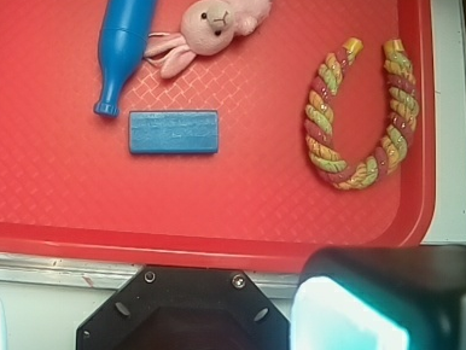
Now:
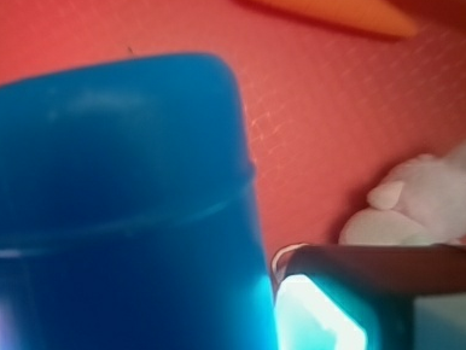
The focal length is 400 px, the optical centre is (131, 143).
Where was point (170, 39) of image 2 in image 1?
out of view
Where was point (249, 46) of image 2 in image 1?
out of view
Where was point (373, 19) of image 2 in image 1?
out of view
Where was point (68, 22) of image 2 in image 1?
out of view
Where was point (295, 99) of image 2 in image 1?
out of view
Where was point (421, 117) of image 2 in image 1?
out of view
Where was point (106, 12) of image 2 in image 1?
out of view
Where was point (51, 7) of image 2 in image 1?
out of view
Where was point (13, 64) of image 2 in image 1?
out of view
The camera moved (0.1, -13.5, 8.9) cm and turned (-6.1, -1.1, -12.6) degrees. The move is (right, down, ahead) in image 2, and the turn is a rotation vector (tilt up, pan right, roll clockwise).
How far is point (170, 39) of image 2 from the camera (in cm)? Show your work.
Same point in image 1: out of view, so can't triangulate
Estimated depth ~ 19.6 cm
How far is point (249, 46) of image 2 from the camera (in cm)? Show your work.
Same point in image 1: out of view, so can't triangulate
Estimated depth ~ 19.5 cm
